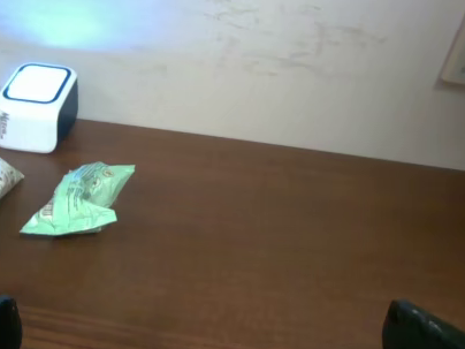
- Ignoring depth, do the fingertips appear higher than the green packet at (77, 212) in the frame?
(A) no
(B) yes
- (A) no
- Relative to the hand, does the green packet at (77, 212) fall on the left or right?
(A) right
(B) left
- (B) left
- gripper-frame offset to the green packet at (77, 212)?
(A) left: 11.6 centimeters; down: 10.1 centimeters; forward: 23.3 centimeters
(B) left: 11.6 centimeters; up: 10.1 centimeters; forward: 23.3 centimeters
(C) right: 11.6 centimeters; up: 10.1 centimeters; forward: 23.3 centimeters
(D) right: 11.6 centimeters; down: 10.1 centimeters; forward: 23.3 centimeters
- (A) left: 11.6 centimeters; down: 10.1 centimeters; forward: 23.3 centimeters
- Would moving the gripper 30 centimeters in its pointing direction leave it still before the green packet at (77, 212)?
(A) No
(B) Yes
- (A) No
